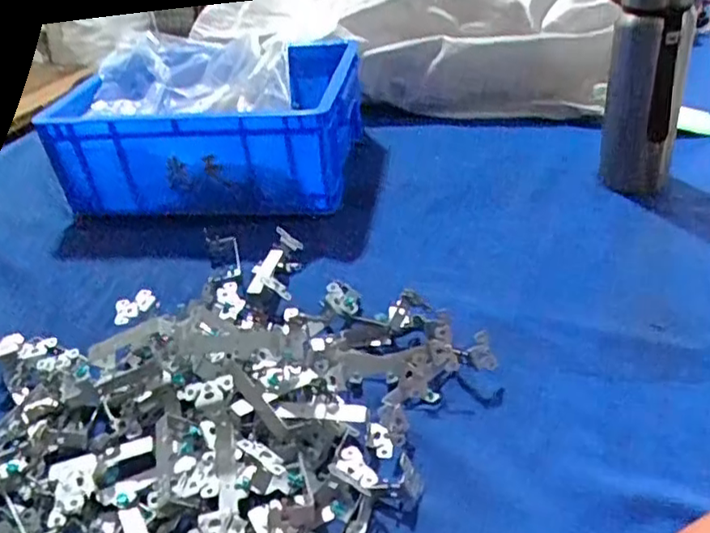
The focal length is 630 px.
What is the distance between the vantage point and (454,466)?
1.423 feet

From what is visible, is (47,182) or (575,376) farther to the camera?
(47,182)

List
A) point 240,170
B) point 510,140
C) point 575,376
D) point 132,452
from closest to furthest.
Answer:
1. point 132,452
2. point 575,376
3. point 240,170
4. point 510,140

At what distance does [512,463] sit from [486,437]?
1.09 inches

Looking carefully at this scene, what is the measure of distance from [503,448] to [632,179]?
2.182ft

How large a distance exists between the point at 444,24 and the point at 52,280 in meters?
0.576

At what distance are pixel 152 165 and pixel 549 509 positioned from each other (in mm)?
528

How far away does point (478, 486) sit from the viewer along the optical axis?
42.0 centimetres

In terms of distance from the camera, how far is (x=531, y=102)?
825 millimetres

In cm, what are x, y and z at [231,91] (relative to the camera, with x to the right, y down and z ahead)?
(-14.5, -20.6, 74.0)

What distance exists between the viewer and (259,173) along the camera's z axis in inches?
27.04

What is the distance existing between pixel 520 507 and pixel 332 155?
1.344ft

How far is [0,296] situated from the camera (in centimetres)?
62.2

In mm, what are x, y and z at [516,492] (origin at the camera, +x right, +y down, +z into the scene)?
(106, 149, 414)

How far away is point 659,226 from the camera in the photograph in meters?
0.640

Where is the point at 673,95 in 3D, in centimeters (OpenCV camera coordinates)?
(38.7, -20.7, 76.2)

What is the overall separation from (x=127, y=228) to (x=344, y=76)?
292 mm

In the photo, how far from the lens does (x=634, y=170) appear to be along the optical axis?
3.113 feet

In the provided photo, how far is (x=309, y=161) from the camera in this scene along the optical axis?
2.167 feet

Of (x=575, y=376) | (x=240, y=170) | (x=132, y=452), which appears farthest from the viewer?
(x=240, y=170)

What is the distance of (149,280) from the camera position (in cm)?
62.3

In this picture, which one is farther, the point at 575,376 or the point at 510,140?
the point at 510,140

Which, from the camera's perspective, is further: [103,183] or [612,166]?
[612,166]
